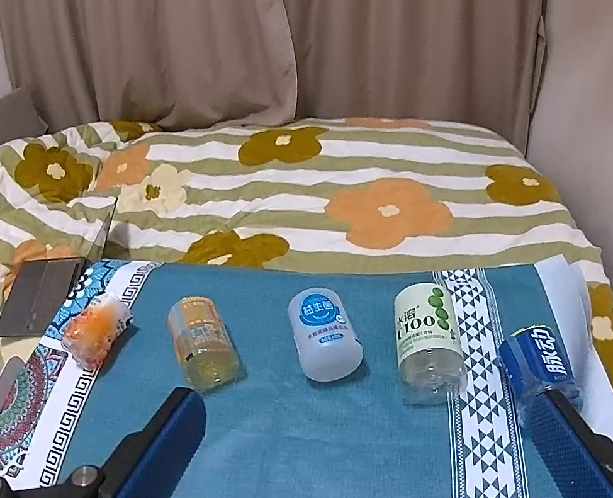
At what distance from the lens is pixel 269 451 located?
1.024 ft

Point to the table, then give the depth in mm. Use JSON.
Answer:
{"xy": [300, 483], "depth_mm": 285}

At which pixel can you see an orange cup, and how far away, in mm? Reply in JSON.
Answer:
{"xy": [95, 336], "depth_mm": 380}

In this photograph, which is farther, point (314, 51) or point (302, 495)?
point (314, 51)

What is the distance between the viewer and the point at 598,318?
486 mm

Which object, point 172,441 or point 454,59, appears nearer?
point 172,441

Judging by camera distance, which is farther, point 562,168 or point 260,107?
point 260,107

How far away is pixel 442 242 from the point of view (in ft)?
2.558

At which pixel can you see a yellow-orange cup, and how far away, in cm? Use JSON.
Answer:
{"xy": [202, 339], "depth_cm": 34.9}

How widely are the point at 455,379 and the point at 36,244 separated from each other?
113.2cm

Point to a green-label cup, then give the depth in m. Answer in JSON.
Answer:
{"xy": [426, 342], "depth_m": 0.317}

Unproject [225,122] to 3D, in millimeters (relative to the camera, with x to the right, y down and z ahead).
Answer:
(-324, -492, 1433)

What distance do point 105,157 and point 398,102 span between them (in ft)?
3.708

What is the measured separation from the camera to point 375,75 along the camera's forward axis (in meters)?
1.326

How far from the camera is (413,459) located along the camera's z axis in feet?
0.948

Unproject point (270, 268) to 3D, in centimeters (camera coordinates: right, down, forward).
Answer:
(-7.2, 3.9, 78.2)

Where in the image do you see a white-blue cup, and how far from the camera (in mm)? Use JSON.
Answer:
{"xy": [324, 333], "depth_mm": 338}

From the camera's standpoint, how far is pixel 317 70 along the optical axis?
1.343m

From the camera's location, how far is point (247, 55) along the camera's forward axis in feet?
4.119

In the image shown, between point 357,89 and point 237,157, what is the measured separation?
55.5 cm

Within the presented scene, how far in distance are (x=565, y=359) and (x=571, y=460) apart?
0.271 metres

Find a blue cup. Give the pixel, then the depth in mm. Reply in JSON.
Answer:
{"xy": [539, 363], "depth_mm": 282}

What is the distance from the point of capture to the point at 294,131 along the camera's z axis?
47.84 inches
